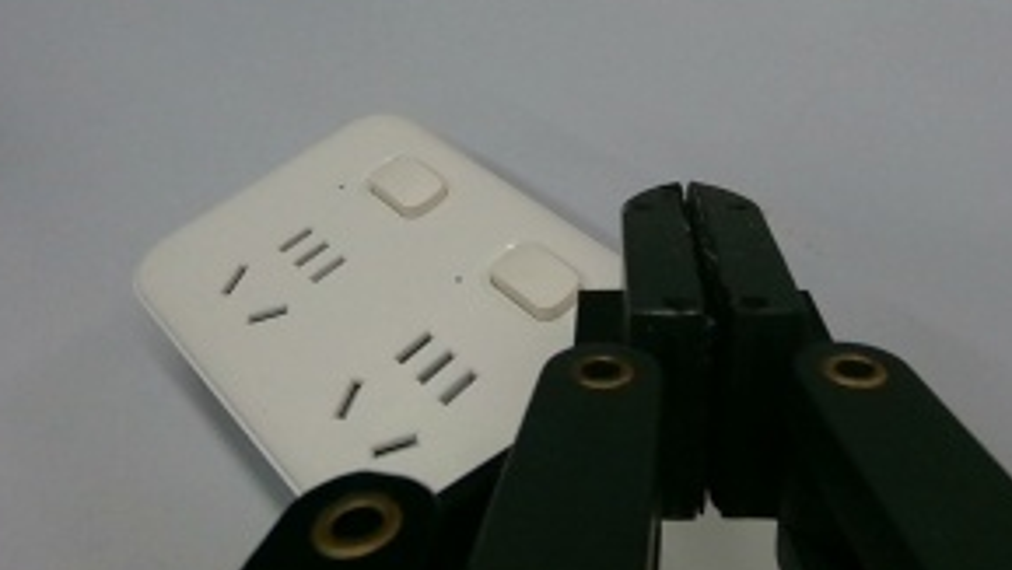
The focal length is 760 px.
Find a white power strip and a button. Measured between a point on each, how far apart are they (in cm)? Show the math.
White power strip: at (358, 295), depth ~ 14.8 cm
Button: at (534, 278), depth ~ 14.6 cm
Difference in the image plane ~ 3.4 cm
Depth difference = 14.8 - 14.6 = 0.2 cm
Straight-line distance = sqrt(difference in the image plane**2 + depth difference**2) = sqrt(3.4**2 + 0.2**2) = 3.4 cm
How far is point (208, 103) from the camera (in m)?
0.246
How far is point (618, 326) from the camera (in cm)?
8.4
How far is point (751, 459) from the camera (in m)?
0.073
